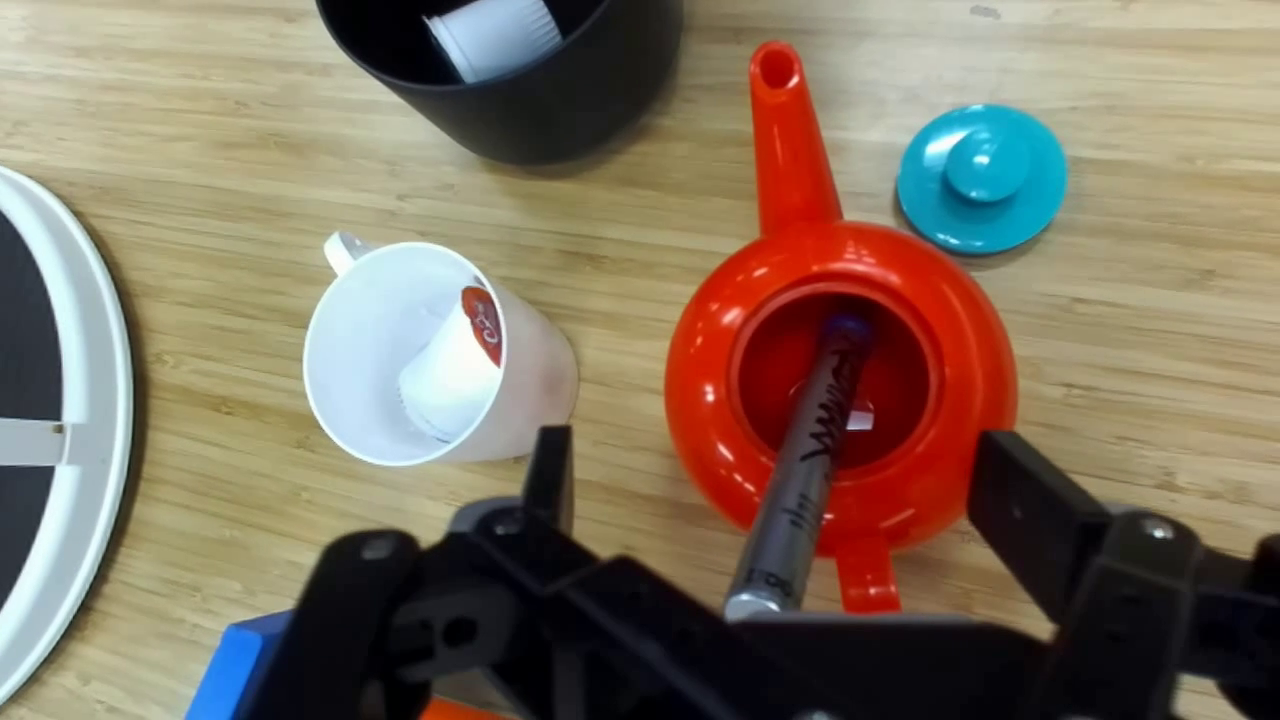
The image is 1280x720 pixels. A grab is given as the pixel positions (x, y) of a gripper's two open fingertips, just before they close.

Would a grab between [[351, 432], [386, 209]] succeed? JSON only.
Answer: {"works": false, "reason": "slips"}

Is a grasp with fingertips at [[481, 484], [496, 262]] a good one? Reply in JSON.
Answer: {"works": true}

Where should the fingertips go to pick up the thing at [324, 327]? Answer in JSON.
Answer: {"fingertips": [[438, 486], [506, 260]]}

